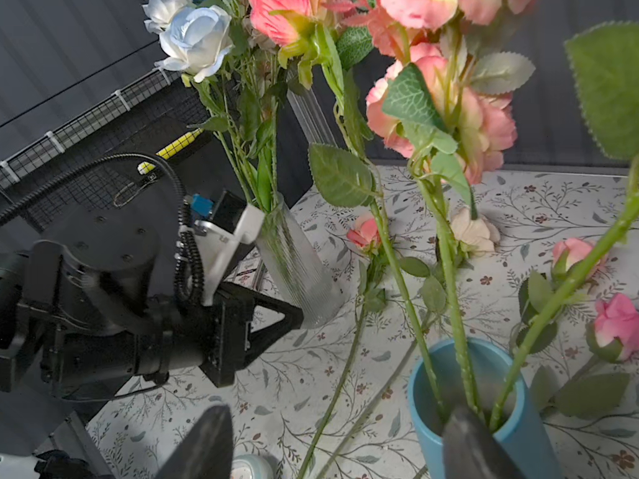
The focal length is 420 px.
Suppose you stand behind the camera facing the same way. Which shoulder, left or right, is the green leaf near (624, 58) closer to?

Right.

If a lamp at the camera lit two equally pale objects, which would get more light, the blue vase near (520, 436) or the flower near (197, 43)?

The blue vase.

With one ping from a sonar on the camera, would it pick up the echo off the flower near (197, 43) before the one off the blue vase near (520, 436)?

No.

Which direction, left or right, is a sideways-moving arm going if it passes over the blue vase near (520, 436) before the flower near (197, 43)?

Left.

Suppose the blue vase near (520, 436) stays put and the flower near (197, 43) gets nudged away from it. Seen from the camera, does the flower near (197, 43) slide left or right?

Left.

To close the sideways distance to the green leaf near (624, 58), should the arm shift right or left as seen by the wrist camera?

Right.

